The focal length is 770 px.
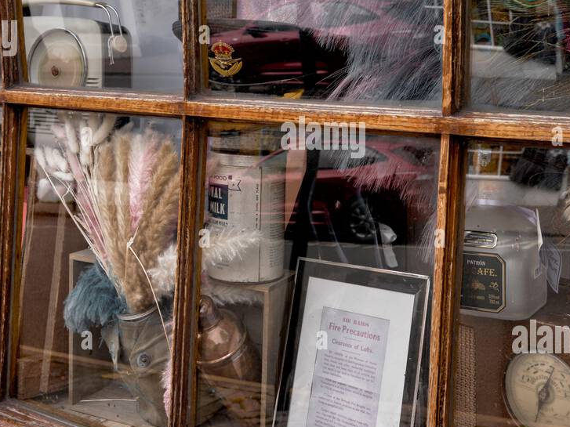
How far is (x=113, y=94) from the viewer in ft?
4.14

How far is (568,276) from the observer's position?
0.93m

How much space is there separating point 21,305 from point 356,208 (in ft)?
2.25

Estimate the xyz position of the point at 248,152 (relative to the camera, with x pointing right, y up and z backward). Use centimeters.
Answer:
(-5, 9, -114)

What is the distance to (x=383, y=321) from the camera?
1.06 meters

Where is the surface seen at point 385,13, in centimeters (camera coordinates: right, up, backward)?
(14, 28, -104)

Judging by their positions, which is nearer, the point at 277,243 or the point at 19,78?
the point at 277,243

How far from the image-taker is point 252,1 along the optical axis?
1162mm

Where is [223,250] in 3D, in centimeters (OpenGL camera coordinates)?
(-9, -6, -118)

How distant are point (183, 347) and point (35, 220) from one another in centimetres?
42

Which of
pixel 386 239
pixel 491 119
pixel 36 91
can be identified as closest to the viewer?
pixel 491 119

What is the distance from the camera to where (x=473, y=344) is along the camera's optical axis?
0.98 m

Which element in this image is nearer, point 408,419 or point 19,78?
point 408,419

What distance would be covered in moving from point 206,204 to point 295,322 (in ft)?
0.74

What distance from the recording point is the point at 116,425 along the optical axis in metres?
1.31

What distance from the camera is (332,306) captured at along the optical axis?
3.70 ft

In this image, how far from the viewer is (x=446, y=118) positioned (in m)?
0.93

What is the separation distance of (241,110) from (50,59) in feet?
1.52

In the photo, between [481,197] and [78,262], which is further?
[78,262]

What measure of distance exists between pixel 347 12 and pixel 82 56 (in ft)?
1.69

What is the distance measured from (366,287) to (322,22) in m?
0.39

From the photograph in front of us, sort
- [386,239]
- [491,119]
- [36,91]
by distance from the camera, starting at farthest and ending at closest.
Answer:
[36,91] > [386,239] > [491,119]

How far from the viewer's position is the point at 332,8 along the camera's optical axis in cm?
110
